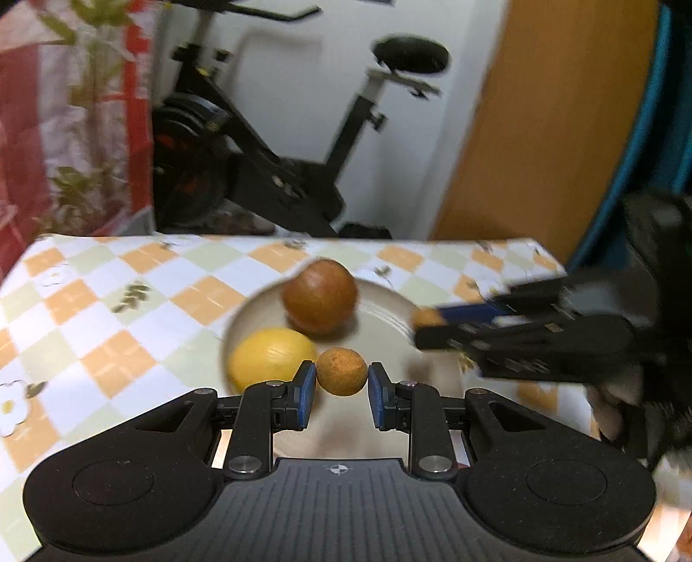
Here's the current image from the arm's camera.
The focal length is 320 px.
Input: Quick one: depth of the checked tablecloth seen at x=108, y=303? No need to be exact. Spell it out.
Output: Twenty-six centimetres
Input: In terms of distance from the camera, does pixel x=576, y=240 exceed the yellow lemon seen at x=270, y=357?
Output: Yes
Input: Depth of the plate seen at x=381, y=311 from the viewer? No need to be exact. Spell it out.
Output: Thirty-one centimetres
Input: Quick one: depth of the small speckled orange-brown fruit seen at x=342, y=372? No need to be exact. Spell it out.
Output: Fifteen centimetres
Input: Which sits closer to the camera, pixel x=361, y=413 or pixel x=281, y=230, in this frame?
Output: Pixel x=361, y=413
Input: In this picture, how far from the camera is the large brown round fruit seen at x=320, y=298? No need to be exact. Spell it out.
Output: Twenty-five centimetres
